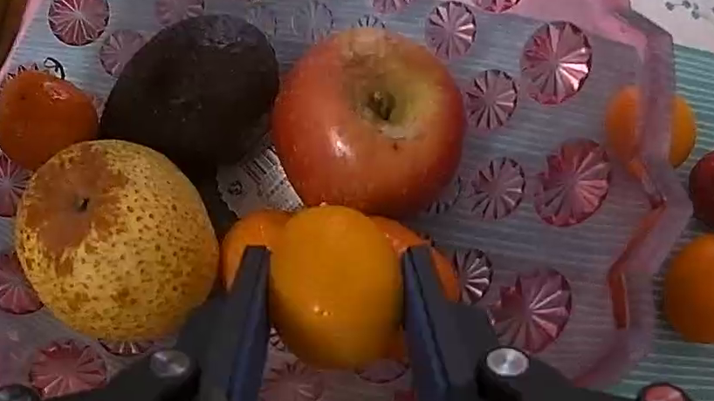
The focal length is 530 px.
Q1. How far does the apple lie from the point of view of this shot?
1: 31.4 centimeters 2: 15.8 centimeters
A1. 2

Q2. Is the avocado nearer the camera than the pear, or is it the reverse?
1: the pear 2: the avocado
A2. 1

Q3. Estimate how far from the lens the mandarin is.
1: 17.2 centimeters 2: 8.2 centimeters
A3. 1

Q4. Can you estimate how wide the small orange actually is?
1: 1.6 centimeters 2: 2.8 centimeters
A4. 2

